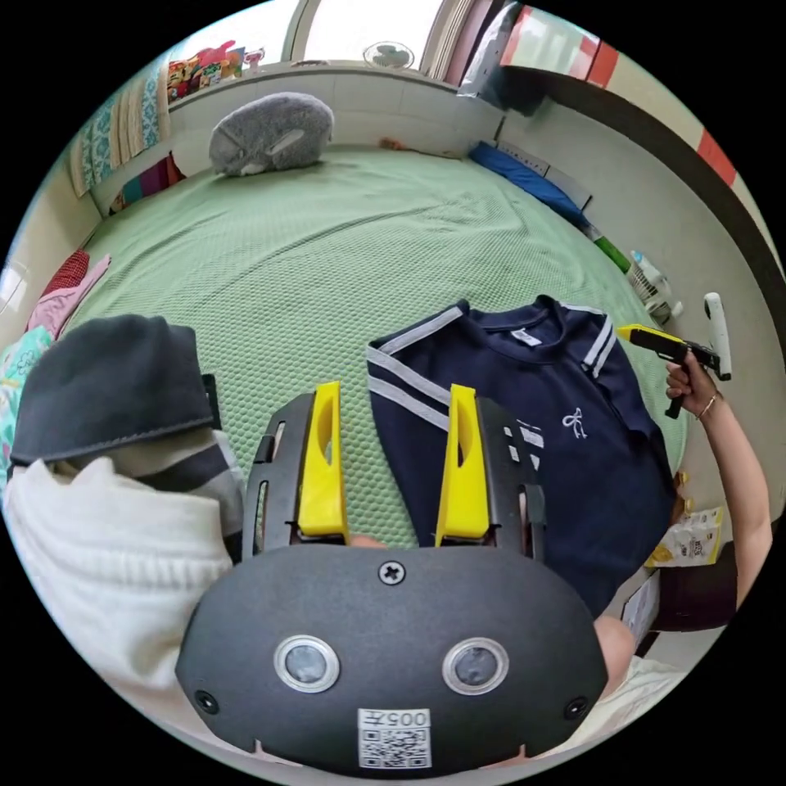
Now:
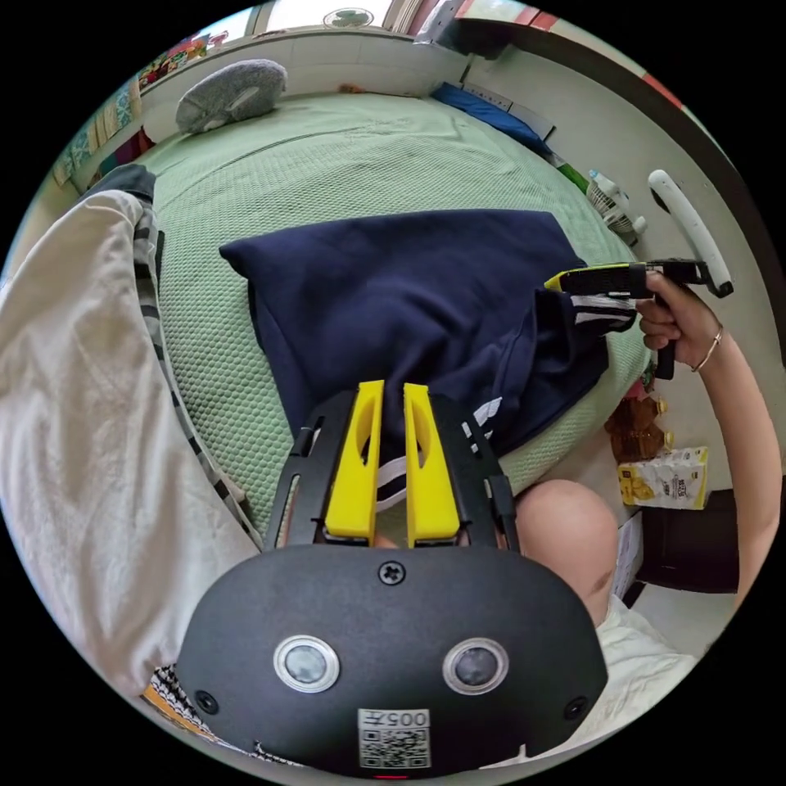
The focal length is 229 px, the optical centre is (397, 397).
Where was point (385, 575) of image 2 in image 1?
on the gripper
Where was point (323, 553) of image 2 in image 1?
on the gripper
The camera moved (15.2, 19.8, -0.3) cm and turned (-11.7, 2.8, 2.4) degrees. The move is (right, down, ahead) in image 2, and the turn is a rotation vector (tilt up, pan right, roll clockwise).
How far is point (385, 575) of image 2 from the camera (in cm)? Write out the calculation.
Same point in image 1: it moves with the camera, so can't triangulate
Estimated depth ≈ 4.8 cm
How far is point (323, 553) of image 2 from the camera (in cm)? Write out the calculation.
Same point in image 1: it moves with the camera, so can't triangulate
Estimated depth ≈ 4.9 cm
